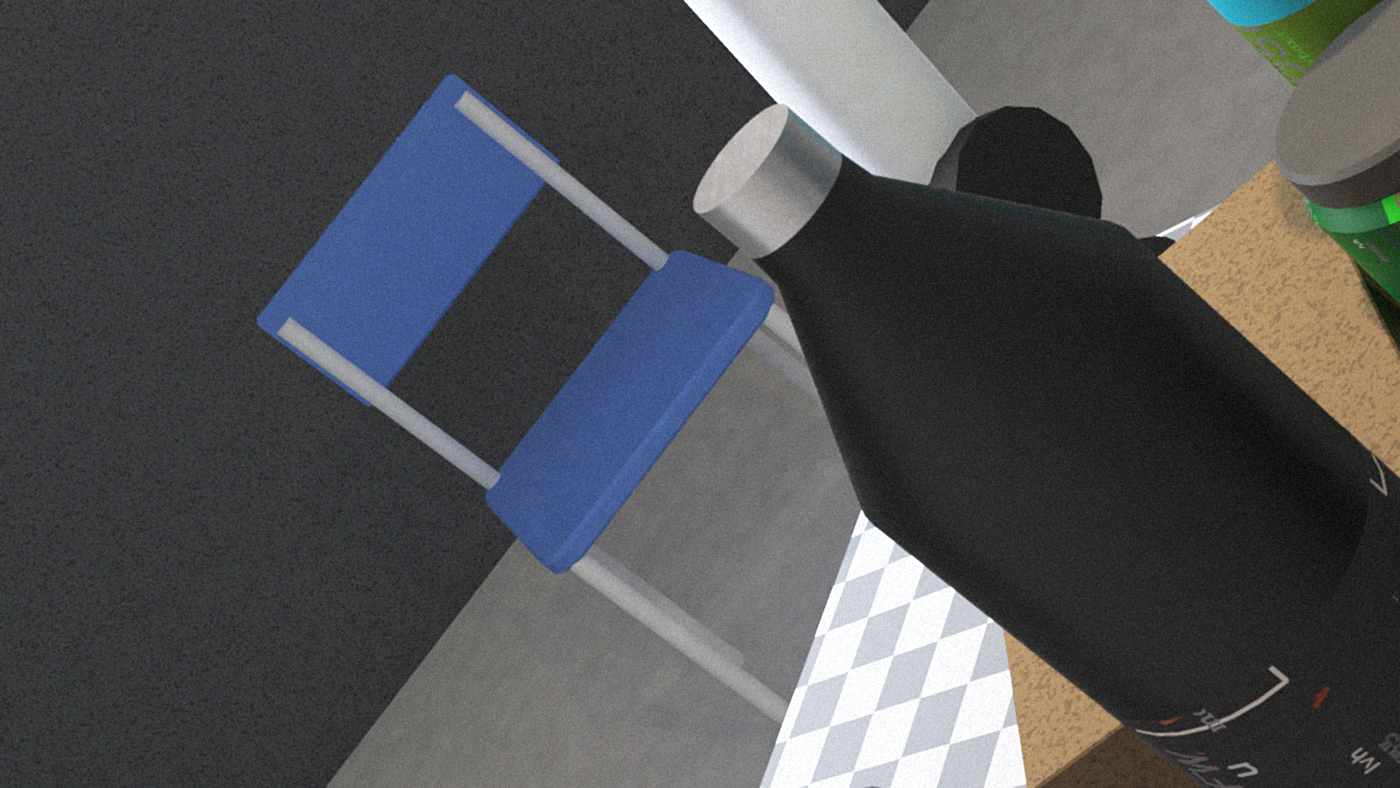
Input: how far is it the bottle at pixel <1090, 460> to the point at <287, 739>
A: 3.81 metres B: 1.00 metres C: 7.43 metres D: 1.95 metres
Output: A
Input: Say which is nearer to the lens: the point at <744, 358> or the bottle at pixel <1090, 460>.
A: the bottle at pixel <1090, 460> B: the point at <744, 358>
Output: A
Input: What's the range from the camera to the point at <1142, 640>?
A: 0.46 metres B: 1.00 metres
Output: A
